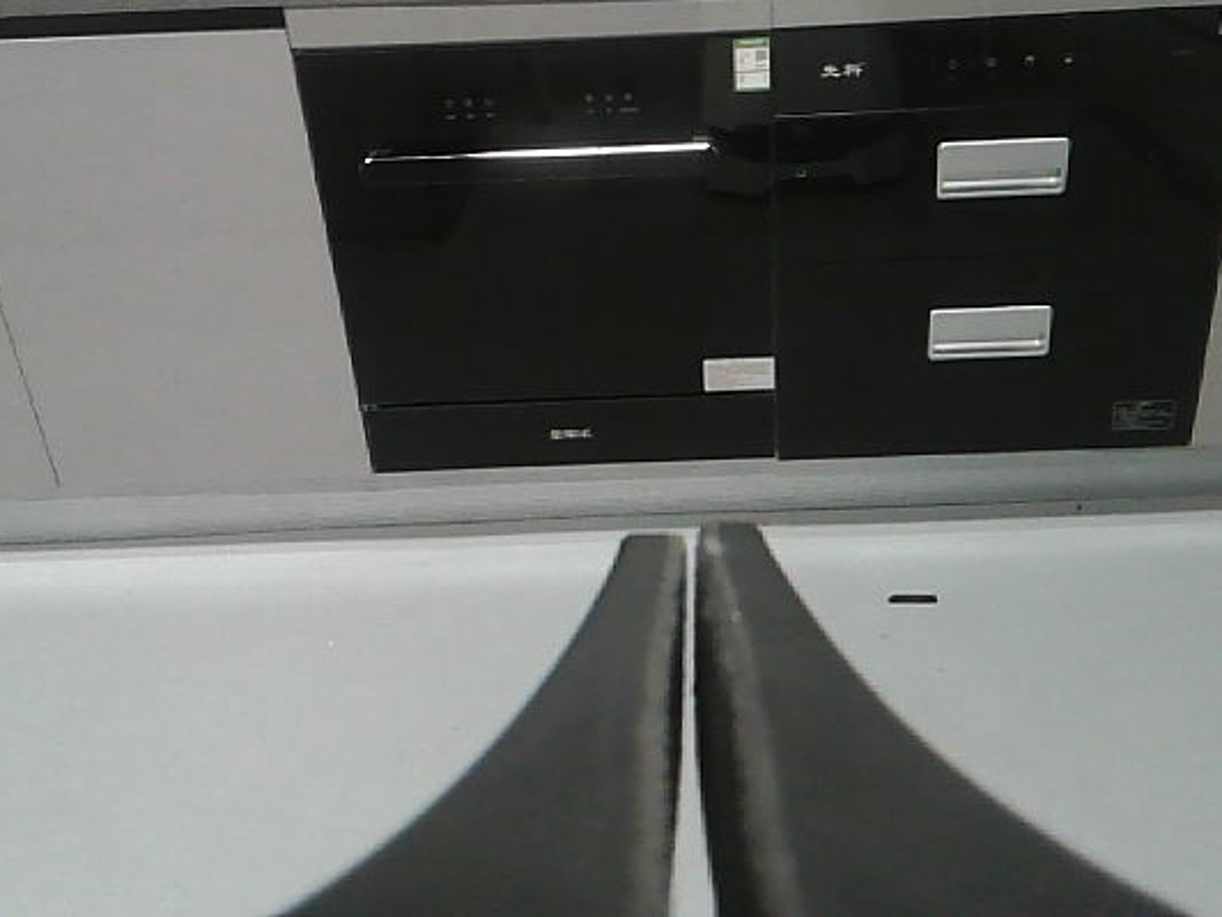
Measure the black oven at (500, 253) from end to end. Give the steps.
True span ≈ 56.6 cm
Edge pixels: (335, 260), (768, 242)
Apparent span = √((768 - 335)² + (260 - 242)²) = 433 px
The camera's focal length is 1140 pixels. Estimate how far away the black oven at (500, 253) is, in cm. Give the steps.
Depth = focal length · true span / apparent span = 1140 · 56.6 / 433 = 149.0 cm
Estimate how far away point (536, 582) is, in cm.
156.9
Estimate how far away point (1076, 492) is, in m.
1.666
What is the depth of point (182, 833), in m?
1.207
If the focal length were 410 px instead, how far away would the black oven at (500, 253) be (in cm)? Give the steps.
Depth = focal length · true span / apparent span = 410 · 56.6 / 433 = 53.6 cm
